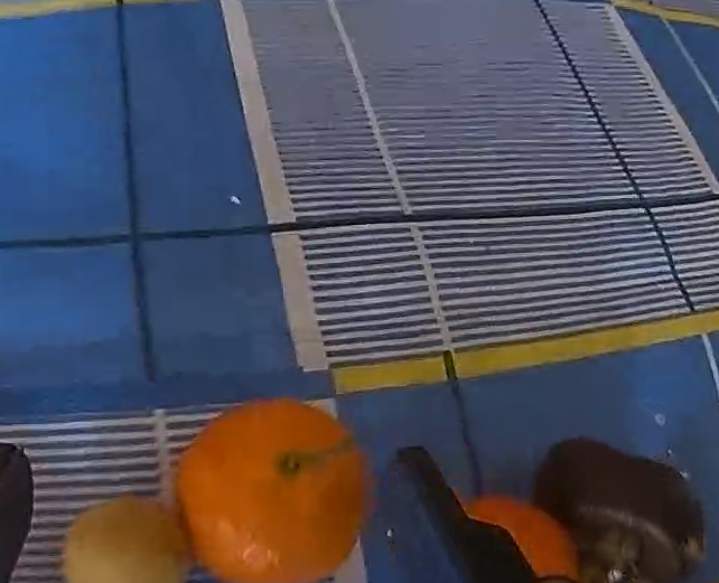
what is distance of the spot at x=657, y=530 to the camera
about 13.3 centimetres

Does the spot at x=609, y=527 appear deeper in the image than the spot at x=380, y=472? Yes or no?
no

distance from camera to the spot at x=351, y=12?
about 24.8 centimetres

Compute the depth of the spot at x=450, y=268 in camera coordinates.
about 20.1 centimetres

Depth reading at the spot at x=128, y=253?
about 17.9 centimetres

distance from camera to the spot at x=435, y=243?
about 20.4 centimetres

